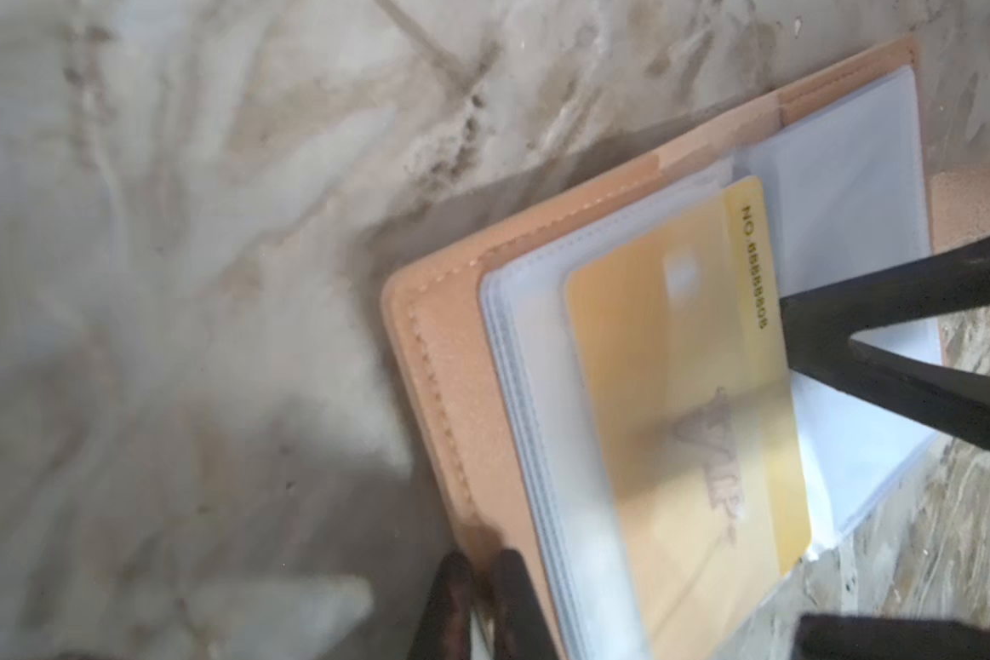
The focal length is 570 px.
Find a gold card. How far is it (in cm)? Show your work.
Pixel: (674, 306)
Edges: (660, 226), (728, 634)
Apparent span = √((728 - 660)² + (634 - 226)²) = 414 px
Real span ≈ 8.7 cm
Depth = focal length × real span / apparent span = 570 × 8.7 / 414 = 12.0 cm
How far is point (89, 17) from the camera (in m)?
0.068
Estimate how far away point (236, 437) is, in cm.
7.8
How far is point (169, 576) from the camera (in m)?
0.075
